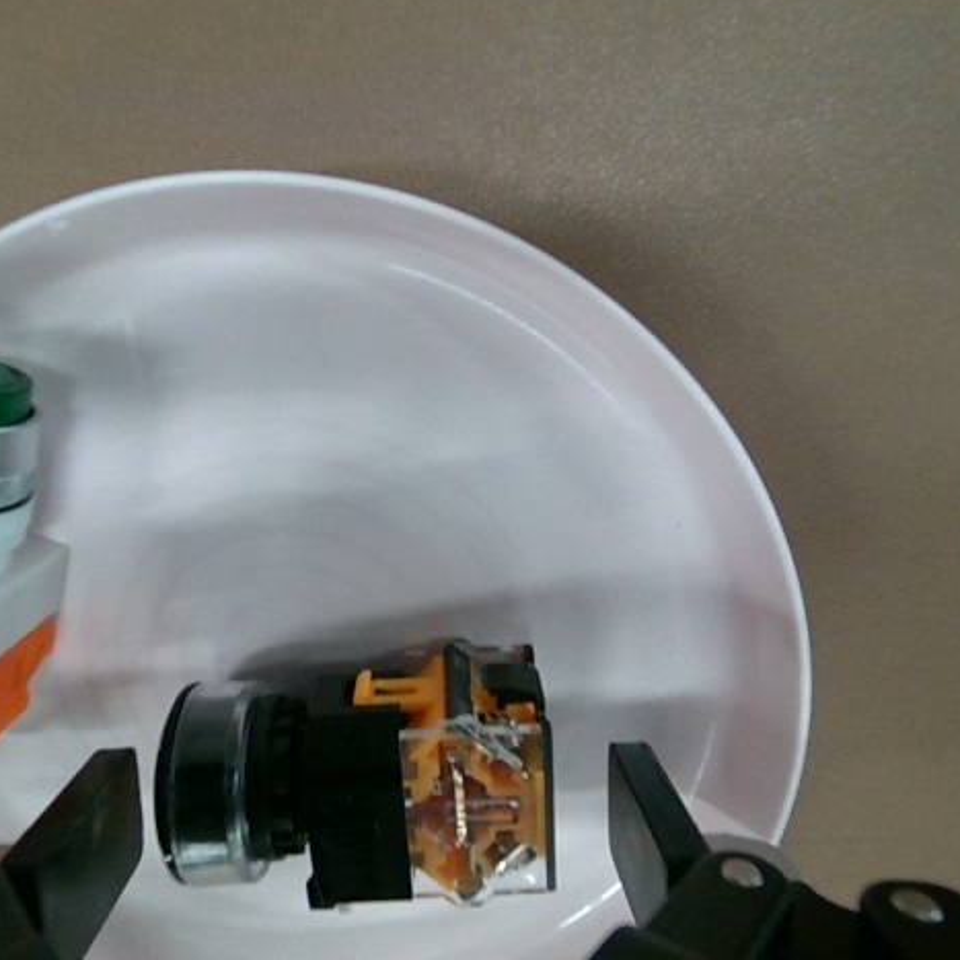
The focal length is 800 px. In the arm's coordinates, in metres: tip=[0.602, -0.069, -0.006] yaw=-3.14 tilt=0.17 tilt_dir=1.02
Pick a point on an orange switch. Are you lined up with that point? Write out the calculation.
Orange switch: pixel (362, 776)
Spot straight below the gripper: (373, 759)
Error right in the picture ≈ 0.003 m
Error up in the picture ≈ 0.016 m, ignoring height (the point only appears below the landing spot because of the viewpoint)
Picture right, in the arm's axes = (cos(yaw), sin(yaw)) = (cos(-3.14), sin(-3.14)) = (-1.000, -0.002)
Picture up, in the arm's axes = (-sin(yaw), cos(yaw)) = (0.002, -1.000)
Move = error right × picture right + error up × picture up = 0.003 × (-1.000, -0.002) + 0.016 × (0.002, -1.000) = (-0.003, -0.016) m
New position = tip + move = (0.602, -0.069) + (-0.003, -0.016) = (0.599, -0.085) m
Distance to move = √((-0.003)² + (-0.016)²) = 0.016 m
Lined up (within 0.02 m)? 0.016 < 0.02, so yes
